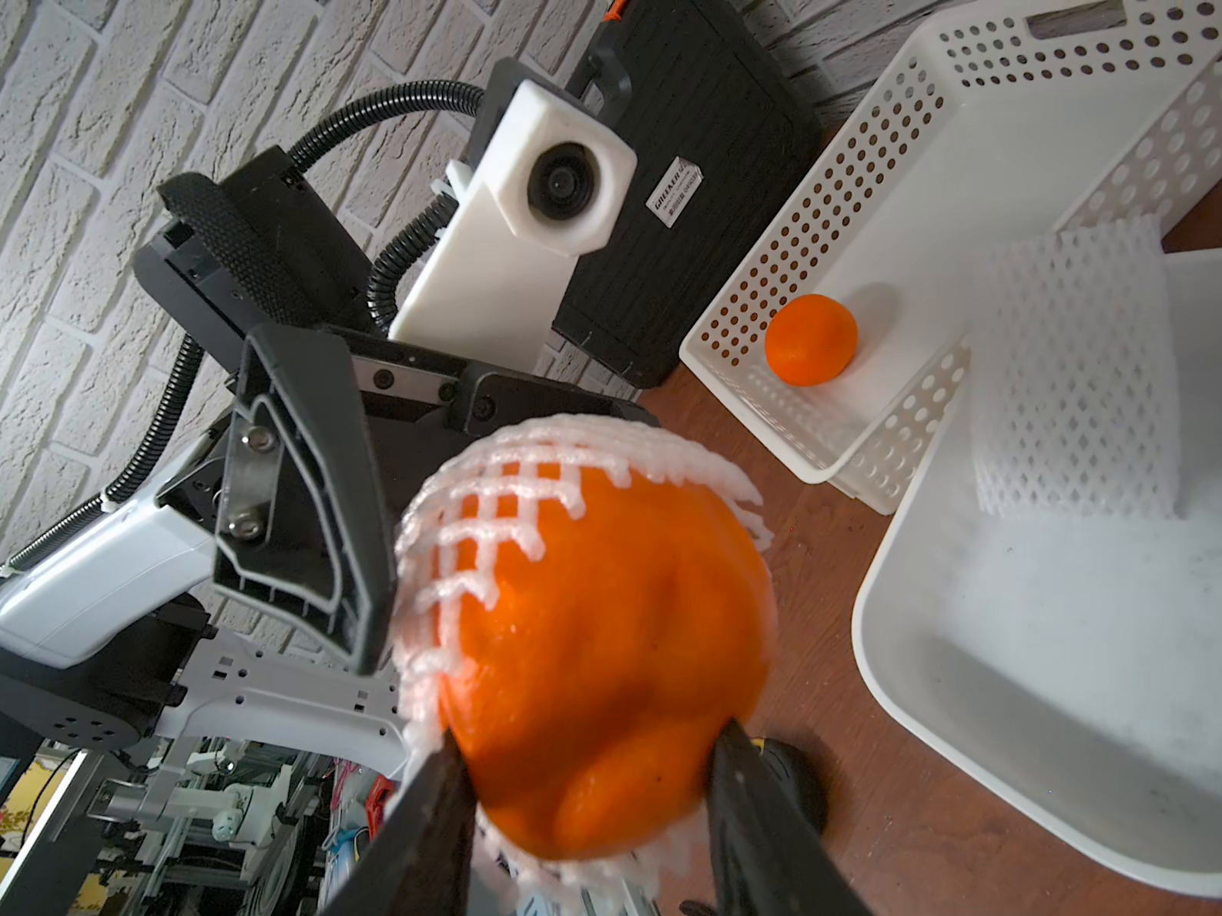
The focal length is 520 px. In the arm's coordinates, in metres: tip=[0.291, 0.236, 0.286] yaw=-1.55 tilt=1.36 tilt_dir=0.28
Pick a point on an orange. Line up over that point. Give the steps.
Orange: pixel (601, 639)
Spot straight below the gripper: (599, 748)
Error right in the image ≈ 0.016 m
Error up in the image ≈ 0.010 m
Image right, in the arm's axes = (cos(yaw), sin(yaw)) = (cos(-1.55), sin(-1.55)) = (0.021, -1.000)
Image up, in the arm's axes = (-sin(yaw), cos(yaw)) = (1.000, 0.021)
Move = error right · image right + error up · image up = 0.016 · (0.021, -1.000) + 0.010 · (1.000, 0.021) = (0.010, -0.016) m
Target = tip + move = (0.291, 0.236) + (0.010, -0.016) = (0.301, 0.220) m
Distance to move = √(0.010² + (-0.016)²) = 0.019 m
Lined up before the move (within 0.02 m)? 0.019 < 0.02, so yes
